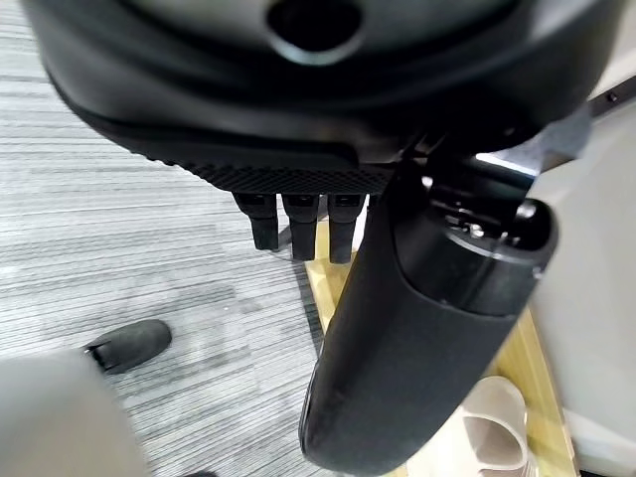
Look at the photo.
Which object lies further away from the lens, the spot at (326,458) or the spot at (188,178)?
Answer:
The spot at (188,178)
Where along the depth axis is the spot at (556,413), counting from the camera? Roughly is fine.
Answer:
384 millimetres
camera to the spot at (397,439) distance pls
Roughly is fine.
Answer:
71 millimetres
